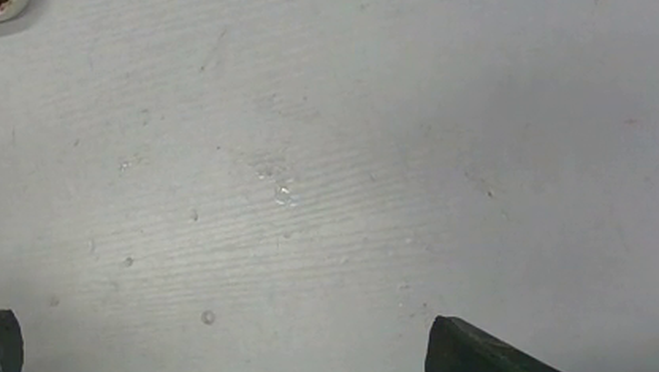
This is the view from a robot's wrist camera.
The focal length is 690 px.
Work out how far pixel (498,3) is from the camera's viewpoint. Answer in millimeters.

I'd say 302mm.

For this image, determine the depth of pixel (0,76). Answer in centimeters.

I'd say 33.4cm.

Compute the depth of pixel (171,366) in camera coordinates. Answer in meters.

0.298m, roughly.

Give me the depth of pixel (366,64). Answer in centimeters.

Pixel (366,64) sits about 30.6cm away.

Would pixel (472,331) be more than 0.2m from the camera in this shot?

no

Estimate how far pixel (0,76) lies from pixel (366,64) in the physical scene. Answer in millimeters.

Just about 183mm.

